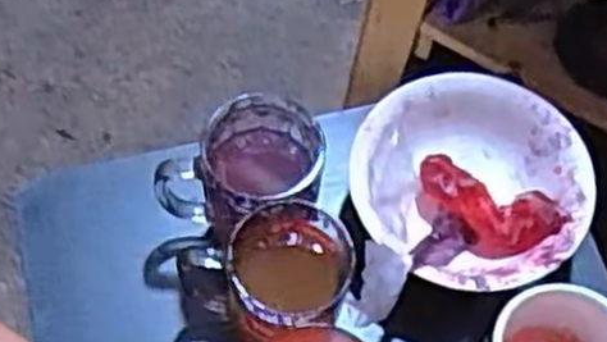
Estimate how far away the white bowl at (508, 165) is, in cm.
67.4
